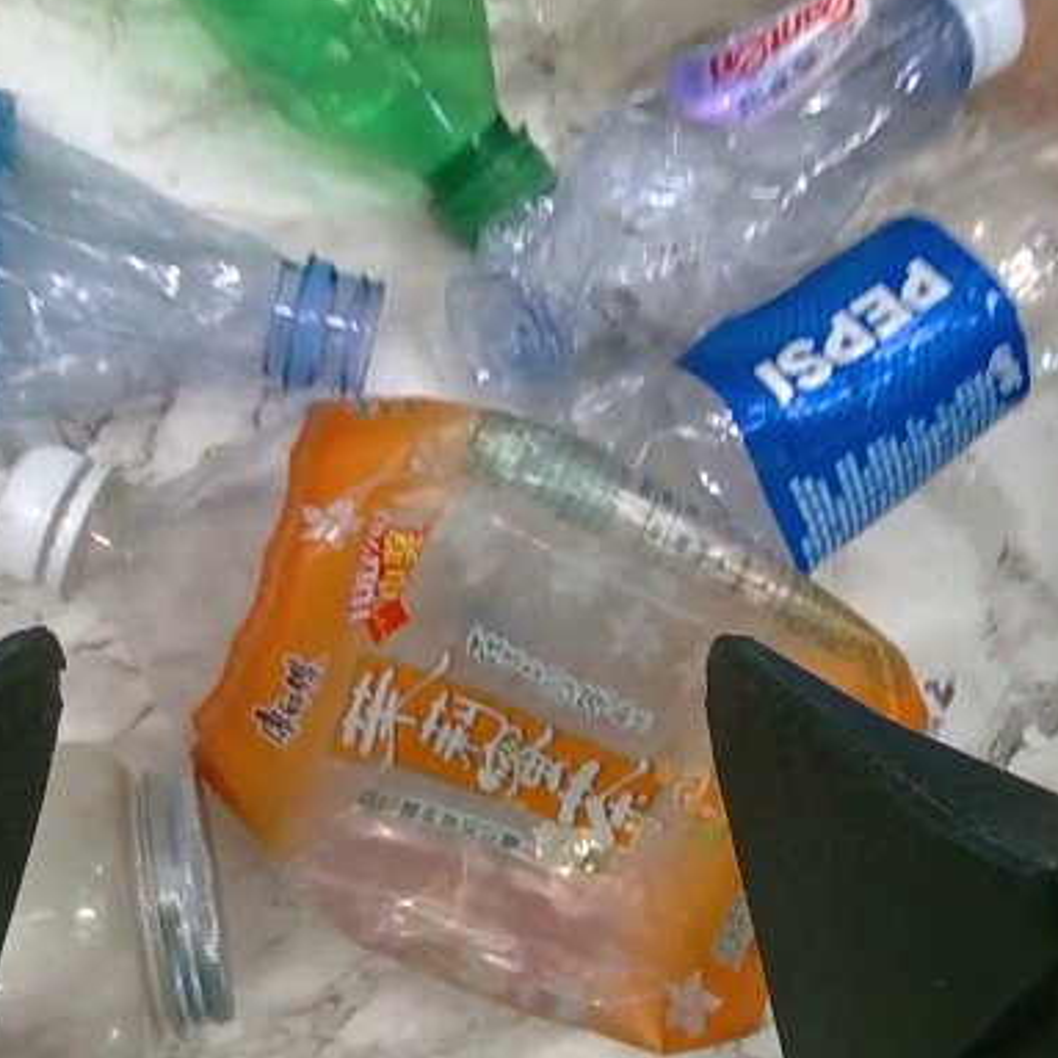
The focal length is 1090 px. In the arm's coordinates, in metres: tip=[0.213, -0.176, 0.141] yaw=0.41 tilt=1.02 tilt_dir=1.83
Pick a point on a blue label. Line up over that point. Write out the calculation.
Blue label: at (879, 368)
Where the gripper would land: (325, 659)
Gap right in the picture ≈ 0.135 m
Gap up in the picture ≈ 0.069 m
Picture right, in the arm's axes = (cos(yaw), sin(yaw)) = (cos(0.41), sin(0.41)) = (0.917, 0.399)
Picture up, in the arm's axes = (-sin(yaw), cos(yaw)) = (-0.399, 0.917)
Move = gap right × picture right + gap up × picture up = 0.135 × (0.917, 0.399) + 0.069 × (-0.399, 0.917) = (0.096, 0.117) m
Goal = tip + move = (0.213, -0.176) + (0.096, 0.117) = (0.309, -0.059) m
Distance to move = √(0.096² + 0.117²) = 0.151 m
Lined up already (within 0.02 m)? 0.151 ≥ 0.02, so no
